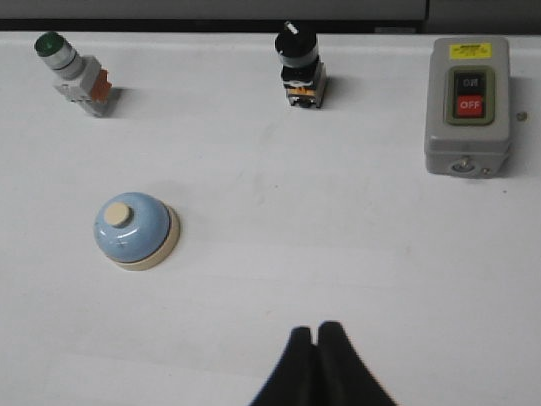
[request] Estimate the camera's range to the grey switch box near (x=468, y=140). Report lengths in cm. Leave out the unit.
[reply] 35.2
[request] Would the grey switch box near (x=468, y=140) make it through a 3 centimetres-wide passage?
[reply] No.
